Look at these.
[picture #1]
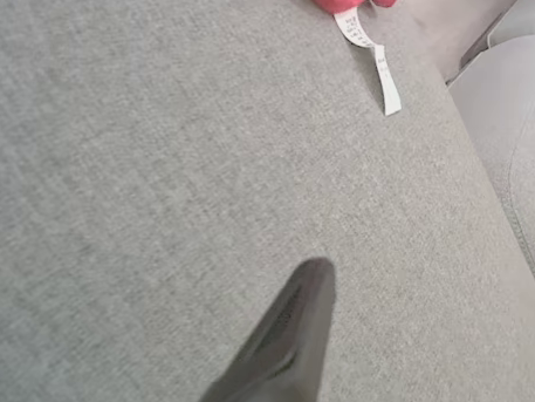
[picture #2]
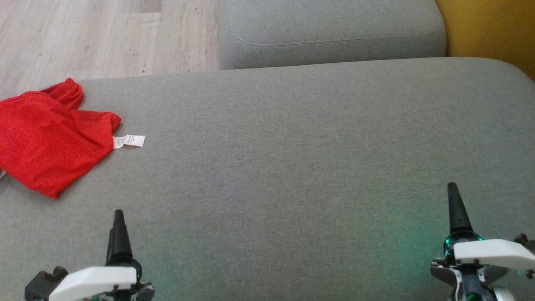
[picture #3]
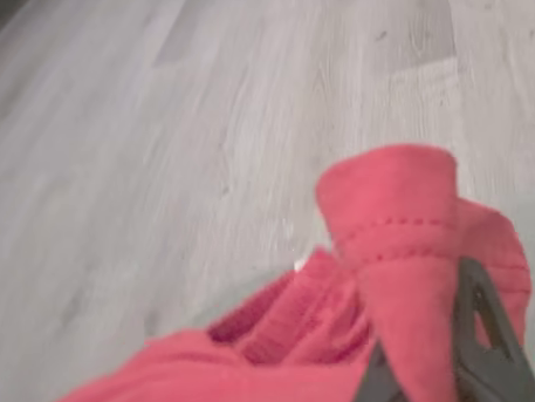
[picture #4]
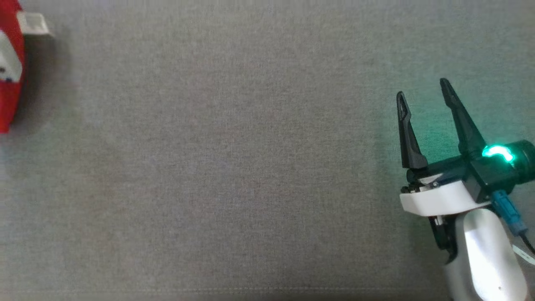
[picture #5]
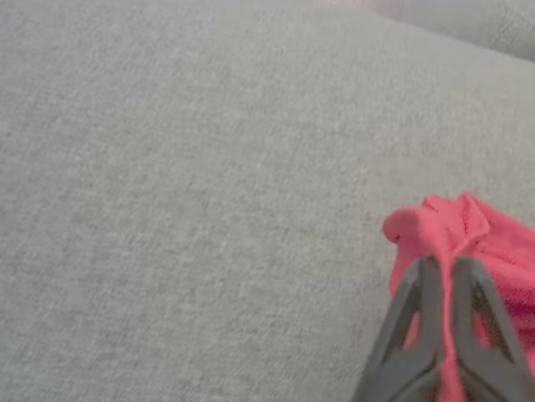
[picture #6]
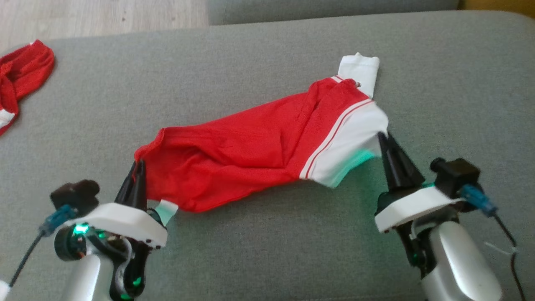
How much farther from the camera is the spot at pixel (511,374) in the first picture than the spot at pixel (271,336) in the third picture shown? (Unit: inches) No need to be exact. 2 inches
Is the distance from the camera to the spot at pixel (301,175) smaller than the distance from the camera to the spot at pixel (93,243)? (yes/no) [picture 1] no
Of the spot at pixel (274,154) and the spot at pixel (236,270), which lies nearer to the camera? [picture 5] the spot at pixel (236,270)
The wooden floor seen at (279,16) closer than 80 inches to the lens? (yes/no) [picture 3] yes
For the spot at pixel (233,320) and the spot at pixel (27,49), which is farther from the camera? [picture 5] the spot at pixel (27,49)
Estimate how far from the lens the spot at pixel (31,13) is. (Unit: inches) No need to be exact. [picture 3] 87 inches
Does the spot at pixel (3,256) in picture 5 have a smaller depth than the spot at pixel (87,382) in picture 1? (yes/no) no
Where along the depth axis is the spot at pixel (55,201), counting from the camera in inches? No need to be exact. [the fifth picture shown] 9 inches
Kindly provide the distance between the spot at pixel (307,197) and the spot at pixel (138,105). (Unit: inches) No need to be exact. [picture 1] 3 inches
